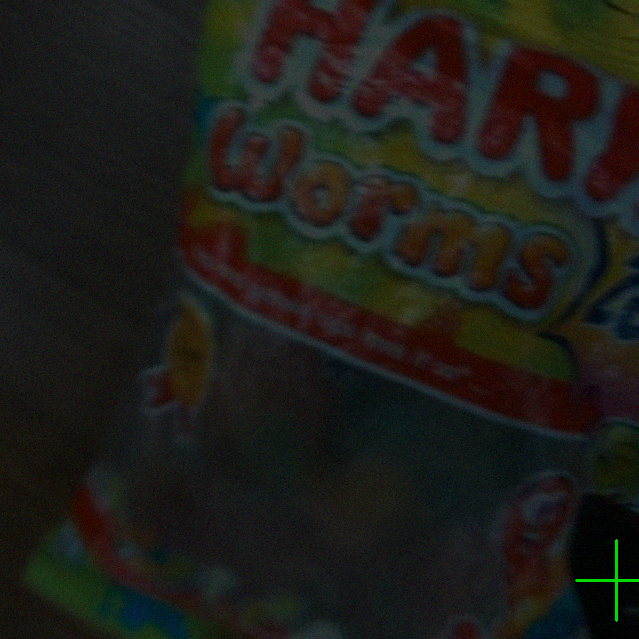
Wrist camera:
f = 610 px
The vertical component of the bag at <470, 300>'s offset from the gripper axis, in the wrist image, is 29 millimetres up.
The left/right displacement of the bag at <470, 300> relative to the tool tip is 32 millimetres right.
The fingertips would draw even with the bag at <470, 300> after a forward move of 19 millimetres.
